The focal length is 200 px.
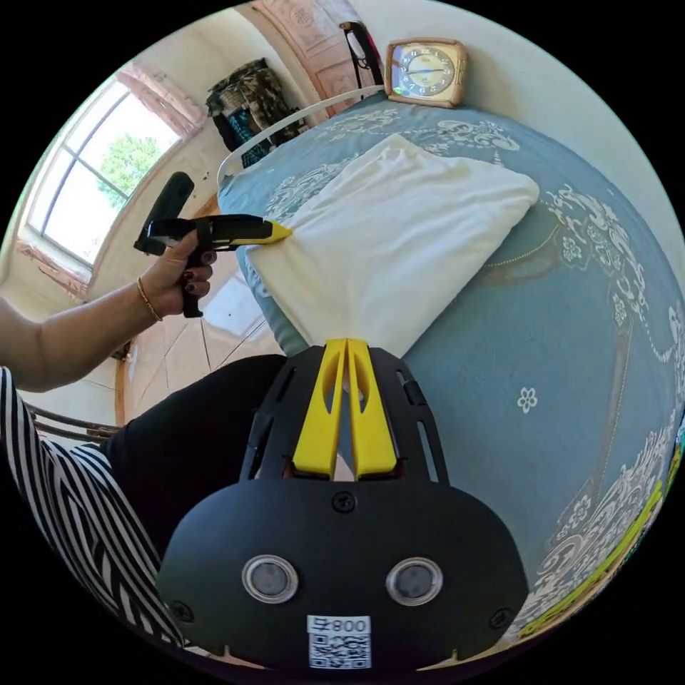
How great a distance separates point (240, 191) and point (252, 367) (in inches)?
24.46

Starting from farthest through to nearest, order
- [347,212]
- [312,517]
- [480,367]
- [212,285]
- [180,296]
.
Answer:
[212,285], [347,212], [180,296], [480,367], [312,517]

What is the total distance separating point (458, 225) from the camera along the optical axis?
20.8cm

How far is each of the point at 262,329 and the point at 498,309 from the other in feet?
3.68

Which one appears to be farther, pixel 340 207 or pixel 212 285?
pixel 212 285

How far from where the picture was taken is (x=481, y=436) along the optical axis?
0.498 ft

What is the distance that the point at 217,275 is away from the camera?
1.43 meters

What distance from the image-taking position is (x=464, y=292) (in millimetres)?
192

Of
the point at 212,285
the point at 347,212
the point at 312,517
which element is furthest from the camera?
the point at 212,285

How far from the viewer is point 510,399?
0.15m

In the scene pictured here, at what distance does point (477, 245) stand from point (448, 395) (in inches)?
7.40

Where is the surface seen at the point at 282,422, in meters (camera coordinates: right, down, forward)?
(-0.023, 0.028, 0.071)

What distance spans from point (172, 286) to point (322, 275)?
19.9 cm

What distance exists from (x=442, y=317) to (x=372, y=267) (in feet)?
0.34

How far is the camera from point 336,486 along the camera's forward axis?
0.158 feet

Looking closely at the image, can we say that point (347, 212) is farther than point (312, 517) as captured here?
Yes

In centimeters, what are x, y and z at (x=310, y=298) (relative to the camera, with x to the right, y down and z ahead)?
(-3.9, -6.2, 23.7)

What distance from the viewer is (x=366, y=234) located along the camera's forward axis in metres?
0.24

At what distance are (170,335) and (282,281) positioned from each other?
2.02 meters

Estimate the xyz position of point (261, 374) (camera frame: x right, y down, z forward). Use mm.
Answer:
(-108, 33, 252)

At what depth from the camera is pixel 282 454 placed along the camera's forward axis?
61 millimetres

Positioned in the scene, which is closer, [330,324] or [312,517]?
[312,517]

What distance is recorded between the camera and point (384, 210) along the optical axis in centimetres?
24.6
